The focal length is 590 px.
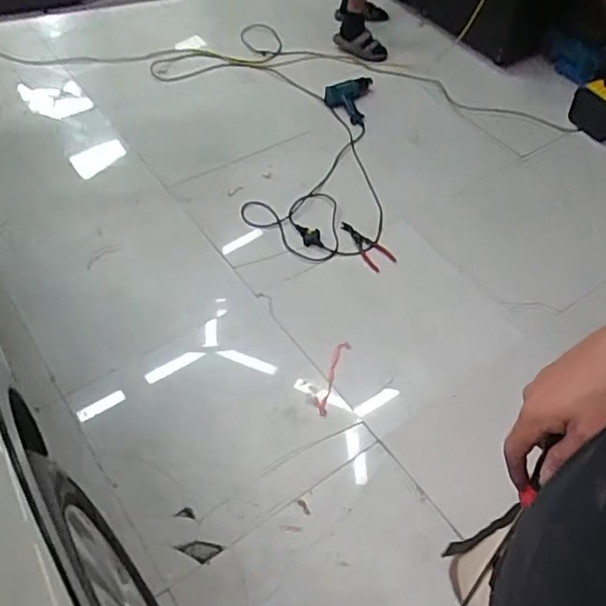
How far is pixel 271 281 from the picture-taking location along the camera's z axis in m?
1.859

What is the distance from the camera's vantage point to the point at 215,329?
5.809ft

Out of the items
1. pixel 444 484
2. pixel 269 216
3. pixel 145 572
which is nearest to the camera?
pixel 145 572

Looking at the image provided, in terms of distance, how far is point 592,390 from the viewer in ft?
1.328

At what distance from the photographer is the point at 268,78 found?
2.476 meters

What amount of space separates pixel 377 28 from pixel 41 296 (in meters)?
1.728

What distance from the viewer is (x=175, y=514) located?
4.684 feet

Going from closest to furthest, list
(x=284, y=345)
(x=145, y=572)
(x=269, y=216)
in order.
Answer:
(x=145, y=572)
(x=284, y=345)
(x=269, y=216)

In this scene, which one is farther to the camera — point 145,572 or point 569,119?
point 569,119

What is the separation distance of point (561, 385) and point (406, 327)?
1.316m

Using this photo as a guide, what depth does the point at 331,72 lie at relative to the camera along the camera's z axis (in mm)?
2498

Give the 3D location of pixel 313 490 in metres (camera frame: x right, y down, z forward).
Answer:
(0.027, 0.458, 1.438)

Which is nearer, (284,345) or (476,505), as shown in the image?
(476,505)

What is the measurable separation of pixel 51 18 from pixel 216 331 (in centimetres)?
162.5

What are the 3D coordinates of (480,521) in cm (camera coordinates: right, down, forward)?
(44.3, 54.6, 142.8)

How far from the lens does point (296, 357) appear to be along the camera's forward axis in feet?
5.474

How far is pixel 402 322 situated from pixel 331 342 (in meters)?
0.227

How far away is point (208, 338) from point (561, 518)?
4.889 feet

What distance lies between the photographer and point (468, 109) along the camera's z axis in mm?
2280

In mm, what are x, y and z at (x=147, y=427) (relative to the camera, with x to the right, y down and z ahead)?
(-396, 322, 1564)

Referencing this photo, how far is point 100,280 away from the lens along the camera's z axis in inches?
75.20

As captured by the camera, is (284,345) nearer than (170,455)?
No

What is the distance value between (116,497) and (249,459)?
0.319 meters
